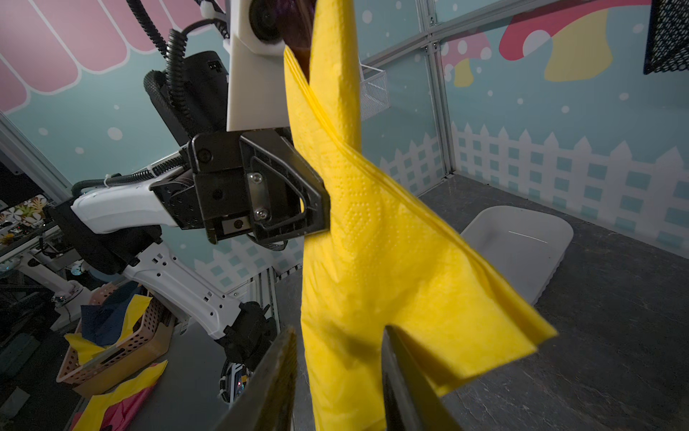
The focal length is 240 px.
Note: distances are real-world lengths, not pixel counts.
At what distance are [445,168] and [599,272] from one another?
0.54 meters

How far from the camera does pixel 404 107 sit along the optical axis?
0.79 meters

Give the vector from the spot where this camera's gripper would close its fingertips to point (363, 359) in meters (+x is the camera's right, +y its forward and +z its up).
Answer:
(0.011, 0.004, -0.008)

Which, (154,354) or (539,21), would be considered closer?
(539,21)

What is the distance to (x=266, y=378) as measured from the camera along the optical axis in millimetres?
68

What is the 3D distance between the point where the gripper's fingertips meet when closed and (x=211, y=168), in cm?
11.1

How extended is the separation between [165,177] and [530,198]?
82.9 cm

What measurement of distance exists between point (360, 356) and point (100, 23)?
766 millimetres

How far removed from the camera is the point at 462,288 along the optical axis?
0.07 m

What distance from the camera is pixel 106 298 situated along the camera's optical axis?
76.5cm

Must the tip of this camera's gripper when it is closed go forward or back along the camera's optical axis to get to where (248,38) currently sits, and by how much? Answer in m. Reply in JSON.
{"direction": "forward", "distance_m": 0.035}

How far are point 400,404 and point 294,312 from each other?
1.995 ft

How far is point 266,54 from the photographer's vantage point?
13.7 cm

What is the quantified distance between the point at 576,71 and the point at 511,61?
0.445 ft

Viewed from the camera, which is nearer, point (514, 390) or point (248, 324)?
point (514, 390)

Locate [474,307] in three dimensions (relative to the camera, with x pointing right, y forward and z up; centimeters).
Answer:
(4.1, 7.3, -2.9)

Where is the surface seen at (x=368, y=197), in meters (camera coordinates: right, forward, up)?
(0.010, 0.080, 0.003)

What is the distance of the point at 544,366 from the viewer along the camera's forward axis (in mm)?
360

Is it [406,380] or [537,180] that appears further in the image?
[537,180]

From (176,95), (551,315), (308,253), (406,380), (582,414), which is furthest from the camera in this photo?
(551,315)

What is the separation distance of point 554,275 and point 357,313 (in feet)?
1.80

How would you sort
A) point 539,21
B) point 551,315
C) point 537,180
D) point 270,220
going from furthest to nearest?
point 537,180, point 539,21, point 551,315, point 270,220

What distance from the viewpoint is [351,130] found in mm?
83

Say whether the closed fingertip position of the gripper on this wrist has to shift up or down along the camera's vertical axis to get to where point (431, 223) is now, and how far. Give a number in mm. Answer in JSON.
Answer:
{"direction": "up", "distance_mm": 46}

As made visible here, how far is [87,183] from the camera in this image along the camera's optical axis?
326mm

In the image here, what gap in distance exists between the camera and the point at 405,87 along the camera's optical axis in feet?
2.50

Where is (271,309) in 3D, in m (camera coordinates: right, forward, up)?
(-0.184, 0.662, -0.265)
